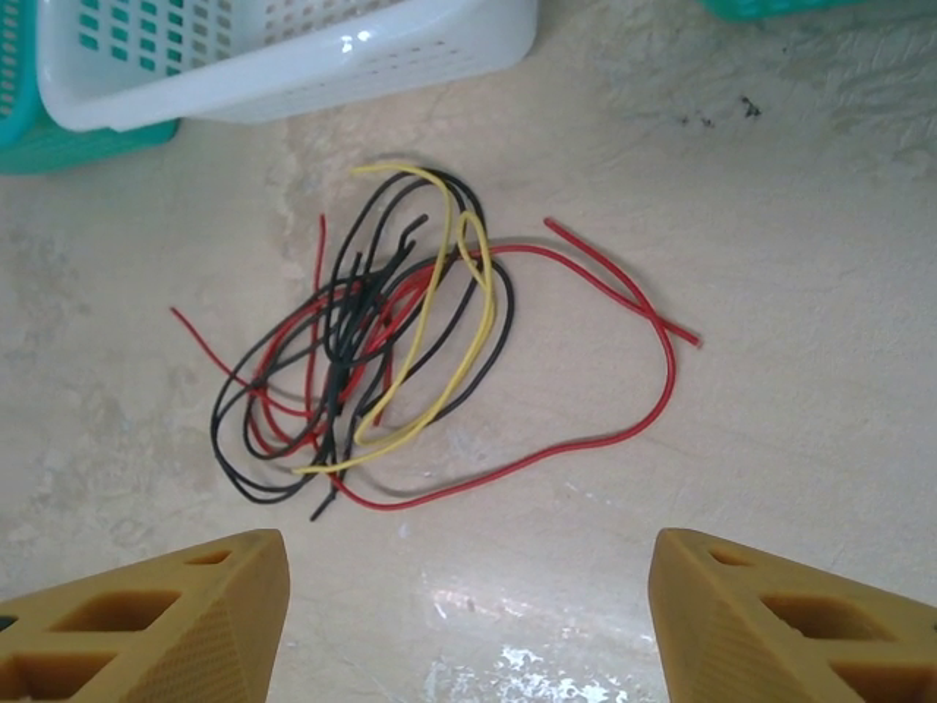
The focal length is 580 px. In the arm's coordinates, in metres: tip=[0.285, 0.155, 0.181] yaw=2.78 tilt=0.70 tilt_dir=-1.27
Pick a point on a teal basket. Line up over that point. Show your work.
Teal basket: at (34, 128)
Spot straight below the gripper: (656, 452)
Error right in the picture ≈ -0.298 m
Error up in the picture ≈ 0.165 m
Picture right, in the arm's axes = (cos(yaw), sin(yaw)) = (cos(2.78), sin(2.78)) = (-0.935, 0.354)
Picture up, in the arm's axes = (-sin(yaw), cos(yaw)) = (-0.354, -0.935)
Move = error right * picture right + error up * picture up = -0.298 * (-0.935, 0.354) + 0.165 * (-0.354, -0.935) = (0.220, -0.260) m
New position = tip + move = (0.285, 0.155) + (0.220, -0.260) = (0.505, -0.105) m
Distance to move = sqrt(0.220^2 + (-0.260)^2) = 0.341 m
Already lined up (within 0.02 m)? 0.341 >= 0.02, so no
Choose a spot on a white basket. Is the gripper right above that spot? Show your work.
White basket: at (125, 65)
Spot straight below the gripper: (656, 452)
Error right in the picture ≈ -0.256 m
Error up in the picture ≈ 0.199 m
Picture right, in the arm's axes = (cos(yaw), sin(yaw)) = (cos(2.78), sin(2.78)) = (-0.935, 0.354)
Picture up, in the arm's axes = (-sin(yaw), cos(yaw)) = (-0.354, -0.935)
Move = error right * picture right + error up * picture up = -0.256 * (-0.935, 0.354) + 0.199 * (-0.354, -0.935) = (0.169, -0.277) m
New position = tip + move = (0.285, 0.155) + (0.169, -0.277) = (0.454, -0.122) m
Distance to move = sqrt(0.169^2 + (-0.277)^2) = 0.324 m
Lined up (within 0.02 m)? 0.324 >= 0.02, so no
